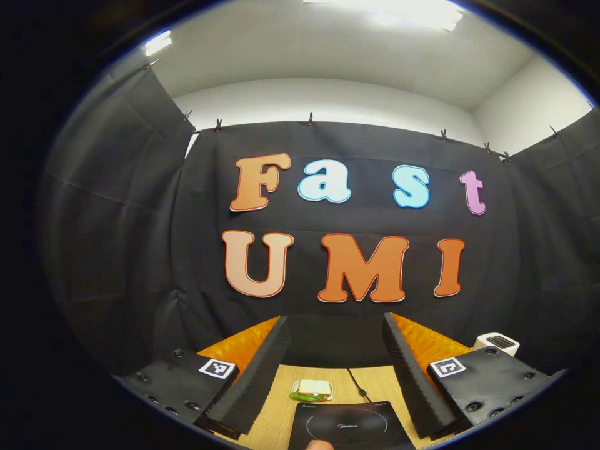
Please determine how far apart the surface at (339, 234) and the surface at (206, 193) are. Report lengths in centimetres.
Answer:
~65.1 centimetres
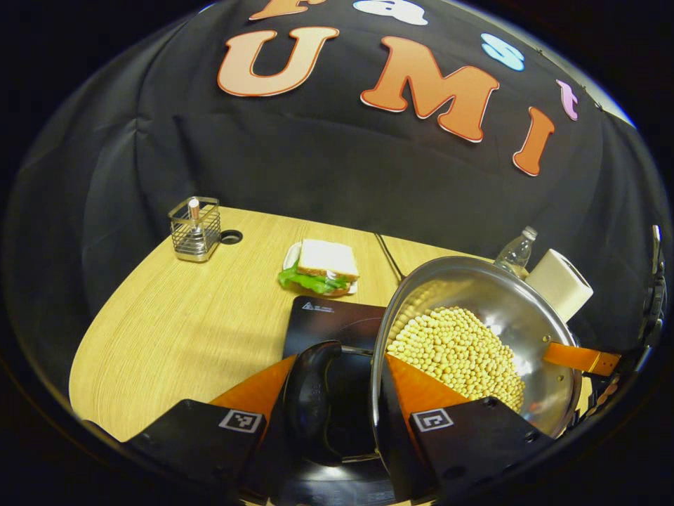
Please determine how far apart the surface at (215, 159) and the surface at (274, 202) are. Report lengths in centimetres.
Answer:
~23.8 centimetres
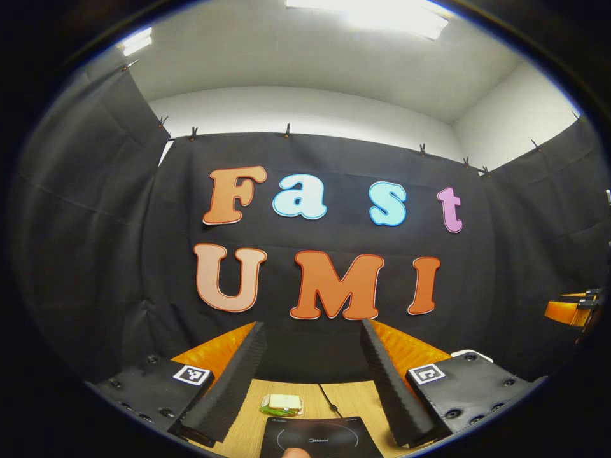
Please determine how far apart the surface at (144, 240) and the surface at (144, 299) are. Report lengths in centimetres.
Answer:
~30.6 centimetres
